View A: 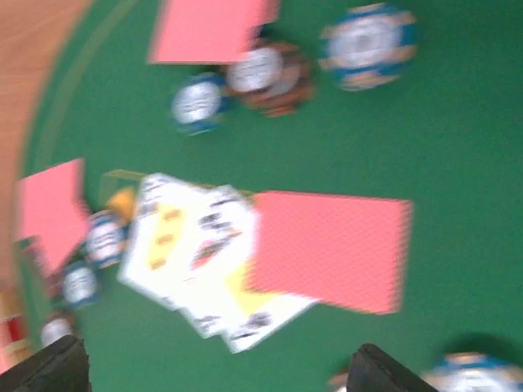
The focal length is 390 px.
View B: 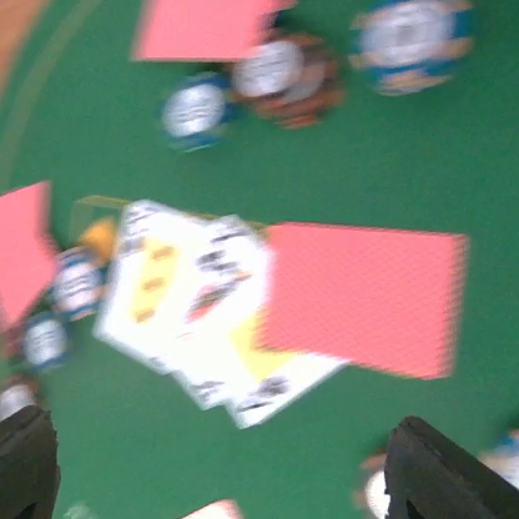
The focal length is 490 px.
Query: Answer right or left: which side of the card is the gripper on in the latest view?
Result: right
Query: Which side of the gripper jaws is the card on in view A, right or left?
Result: left
